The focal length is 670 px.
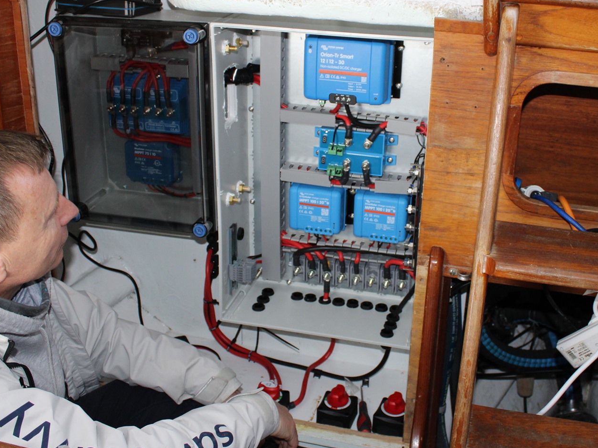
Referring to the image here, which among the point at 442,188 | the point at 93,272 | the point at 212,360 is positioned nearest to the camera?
the point at 442,188

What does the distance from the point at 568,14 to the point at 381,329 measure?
128 centimetres

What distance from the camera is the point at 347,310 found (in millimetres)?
2317

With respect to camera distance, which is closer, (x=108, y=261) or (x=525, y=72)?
(x=525, y=72)

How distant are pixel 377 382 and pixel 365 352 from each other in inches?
4.5

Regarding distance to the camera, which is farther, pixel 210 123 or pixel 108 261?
pixel 108 261

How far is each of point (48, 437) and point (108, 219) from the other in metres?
1.16

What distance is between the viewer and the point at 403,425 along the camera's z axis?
6.43ft

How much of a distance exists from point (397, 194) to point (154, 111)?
2.74 feet

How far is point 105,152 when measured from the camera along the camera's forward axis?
7.84 ft

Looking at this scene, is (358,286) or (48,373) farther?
(358,286)

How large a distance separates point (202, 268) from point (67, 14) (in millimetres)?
981

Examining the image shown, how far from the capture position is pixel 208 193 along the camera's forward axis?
84.6 inches

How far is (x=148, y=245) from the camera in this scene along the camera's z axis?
8.30 feet

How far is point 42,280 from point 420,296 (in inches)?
35.4

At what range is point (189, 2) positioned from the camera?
158 cm

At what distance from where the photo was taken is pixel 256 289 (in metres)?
2.37

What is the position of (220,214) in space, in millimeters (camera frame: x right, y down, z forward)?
(-245, -32, 2119)

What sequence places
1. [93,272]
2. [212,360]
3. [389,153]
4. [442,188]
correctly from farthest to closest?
[93,272], [389,153], [212,360], [442,188]

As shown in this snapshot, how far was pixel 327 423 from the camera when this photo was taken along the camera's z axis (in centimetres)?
220

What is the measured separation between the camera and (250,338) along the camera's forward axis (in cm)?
260

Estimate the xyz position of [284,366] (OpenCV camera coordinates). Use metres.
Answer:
(-0.05, 0.53, 2.50)

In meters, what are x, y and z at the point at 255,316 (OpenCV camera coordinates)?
(-0.14, 0.30, 2.23)
